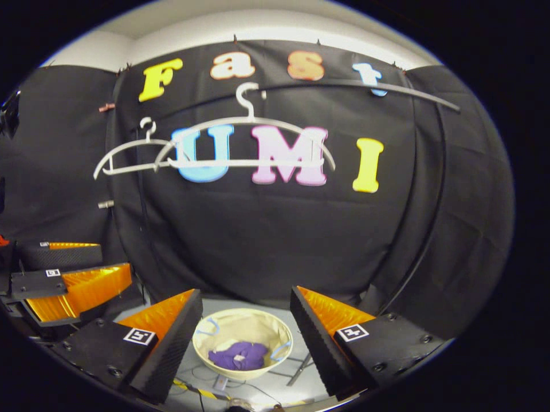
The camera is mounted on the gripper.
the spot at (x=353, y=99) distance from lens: 724mm
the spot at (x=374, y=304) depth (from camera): 936mm
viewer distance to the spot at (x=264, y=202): 886mm
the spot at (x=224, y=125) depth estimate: 762mm
